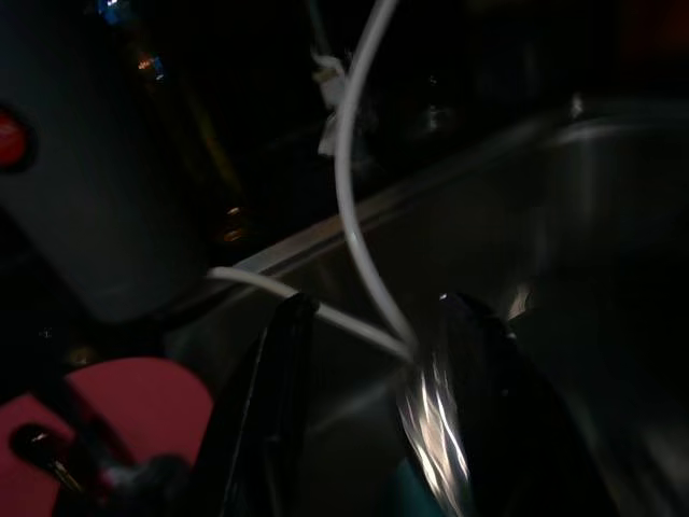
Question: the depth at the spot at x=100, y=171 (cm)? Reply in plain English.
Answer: Somewhere near 29.3 cm.

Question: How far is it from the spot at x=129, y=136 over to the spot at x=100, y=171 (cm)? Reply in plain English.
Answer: approx 3.4 cm

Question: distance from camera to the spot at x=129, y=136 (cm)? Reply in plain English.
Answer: Estimated at 30.9 cm.

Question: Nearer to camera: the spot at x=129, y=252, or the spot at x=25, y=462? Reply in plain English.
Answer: That would be the spot at x=25, y=462.

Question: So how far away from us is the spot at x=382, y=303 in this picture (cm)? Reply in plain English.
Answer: About 28.9 cm.

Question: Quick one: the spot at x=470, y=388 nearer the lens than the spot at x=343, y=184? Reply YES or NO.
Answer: YES.

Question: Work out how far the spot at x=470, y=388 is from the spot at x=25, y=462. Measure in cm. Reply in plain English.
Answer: About 25.4 cm, straight-line.

